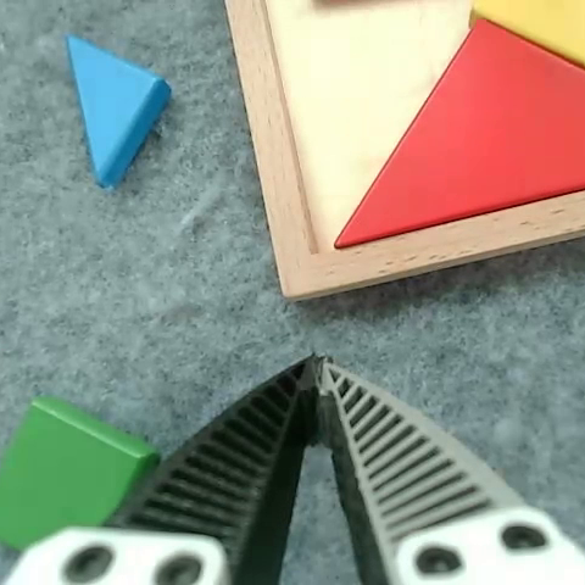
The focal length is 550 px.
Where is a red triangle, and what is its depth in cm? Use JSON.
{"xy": [516, 127], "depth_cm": 13.2}
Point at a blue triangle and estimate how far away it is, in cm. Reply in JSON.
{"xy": [123, 98], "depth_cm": 15.0}
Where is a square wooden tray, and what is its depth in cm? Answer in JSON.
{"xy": [318, 163], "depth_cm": 14.4}
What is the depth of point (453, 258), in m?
0.130
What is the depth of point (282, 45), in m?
0.151
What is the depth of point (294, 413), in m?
0.109
